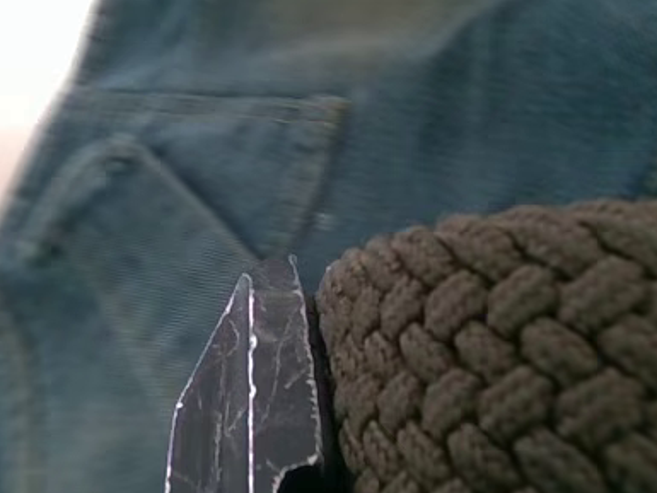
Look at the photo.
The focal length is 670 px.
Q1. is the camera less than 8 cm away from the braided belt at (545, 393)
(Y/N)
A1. Y

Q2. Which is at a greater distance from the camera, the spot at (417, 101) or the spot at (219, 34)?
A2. The spot at (219, 34) is the farther one.

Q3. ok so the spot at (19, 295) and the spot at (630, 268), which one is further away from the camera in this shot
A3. The spot at (19, 295).

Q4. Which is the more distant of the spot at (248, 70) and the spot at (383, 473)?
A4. It would be the spot at (248, 70).

